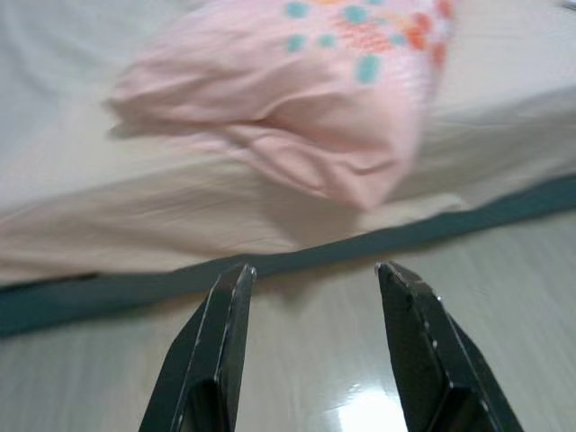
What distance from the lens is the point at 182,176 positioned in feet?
1.760

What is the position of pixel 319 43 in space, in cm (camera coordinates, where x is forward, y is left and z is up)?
(48.0, -4.1, 22.7)

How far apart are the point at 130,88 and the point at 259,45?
0.632 ft

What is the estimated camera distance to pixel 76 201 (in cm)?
51.7

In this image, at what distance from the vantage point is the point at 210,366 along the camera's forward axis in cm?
7.0

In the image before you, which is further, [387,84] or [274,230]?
[274,230]

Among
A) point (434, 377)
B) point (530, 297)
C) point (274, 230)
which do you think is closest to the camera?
point (434, 377)

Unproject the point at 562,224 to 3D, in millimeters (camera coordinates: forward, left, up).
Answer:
(941, -712, -21)

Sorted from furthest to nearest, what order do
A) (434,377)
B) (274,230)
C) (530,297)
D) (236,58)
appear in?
(530,297), (274,230), (236,58), (434,377)

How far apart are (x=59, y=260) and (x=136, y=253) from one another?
0.365 feet

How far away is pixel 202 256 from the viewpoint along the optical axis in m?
0.645

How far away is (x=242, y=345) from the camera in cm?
9.3

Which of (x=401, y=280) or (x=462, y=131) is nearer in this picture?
(x=401, y=280)

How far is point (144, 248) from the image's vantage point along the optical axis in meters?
0.595

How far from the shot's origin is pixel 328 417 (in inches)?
28.02

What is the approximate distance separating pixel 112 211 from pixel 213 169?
0.161 metres

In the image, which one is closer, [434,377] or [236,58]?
[434,377]

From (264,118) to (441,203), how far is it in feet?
1.369

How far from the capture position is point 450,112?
0.566 m

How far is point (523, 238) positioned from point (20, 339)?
4.099 feet

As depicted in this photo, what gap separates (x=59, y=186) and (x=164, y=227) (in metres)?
0.155

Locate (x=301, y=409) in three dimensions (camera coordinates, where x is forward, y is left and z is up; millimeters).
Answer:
(723, -24, -382)

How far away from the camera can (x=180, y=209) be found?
1.861 feet
